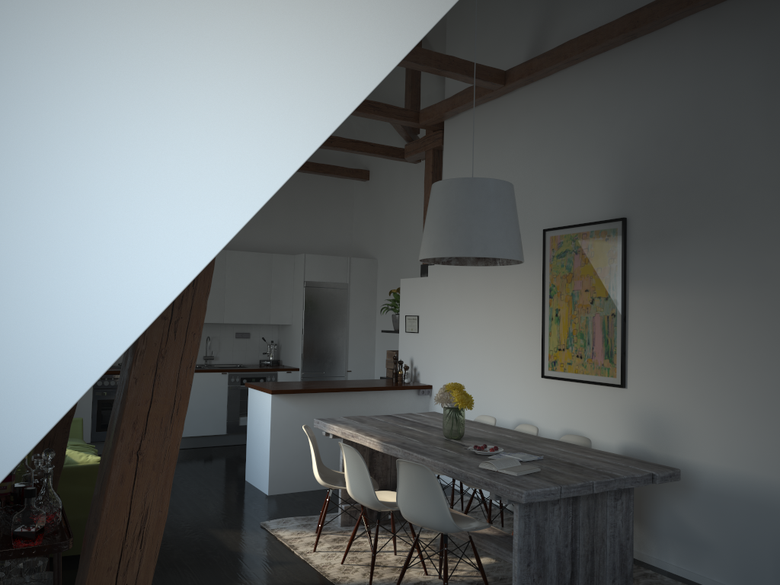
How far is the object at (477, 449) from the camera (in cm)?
395.8
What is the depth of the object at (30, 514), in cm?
241.9
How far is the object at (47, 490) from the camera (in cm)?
270.7
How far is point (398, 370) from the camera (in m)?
6.912
